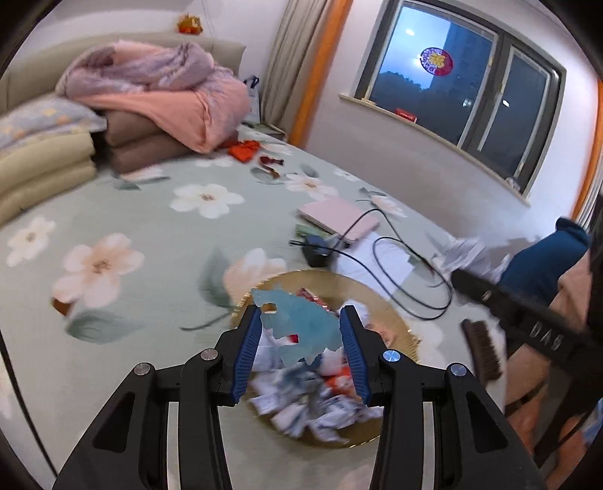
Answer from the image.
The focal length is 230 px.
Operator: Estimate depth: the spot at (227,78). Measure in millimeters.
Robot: 784
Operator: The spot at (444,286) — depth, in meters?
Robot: 0.567
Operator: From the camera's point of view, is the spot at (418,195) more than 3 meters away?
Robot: No
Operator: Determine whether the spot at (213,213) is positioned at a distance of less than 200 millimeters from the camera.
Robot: No
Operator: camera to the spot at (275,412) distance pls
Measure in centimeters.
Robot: 19.3
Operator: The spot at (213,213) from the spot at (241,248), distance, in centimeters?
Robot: 13.9
